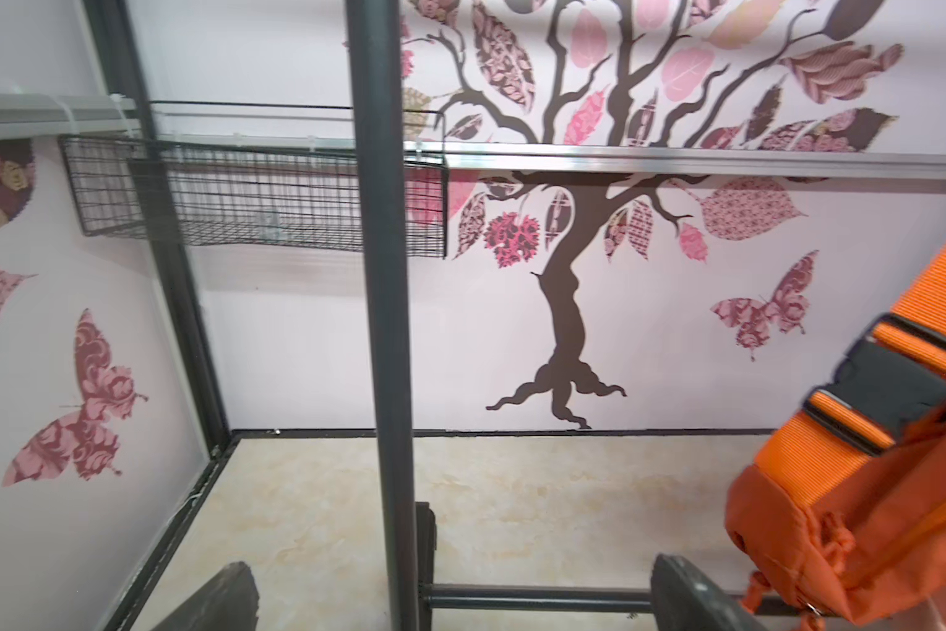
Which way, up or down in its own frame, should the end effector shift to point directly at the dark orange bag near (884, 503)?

down

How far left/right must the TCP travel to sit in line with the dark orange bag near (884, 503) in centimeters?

right: 26.1

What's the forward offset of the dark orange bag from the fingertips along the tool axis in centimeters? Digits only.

12.1

